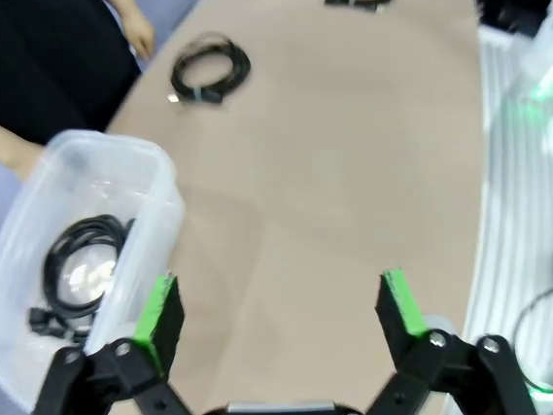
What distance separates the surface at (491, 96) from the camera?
660 millimeters

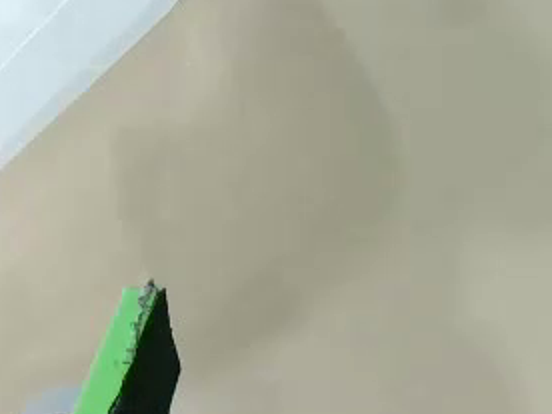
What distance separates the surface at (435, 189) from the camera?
237 millimeters

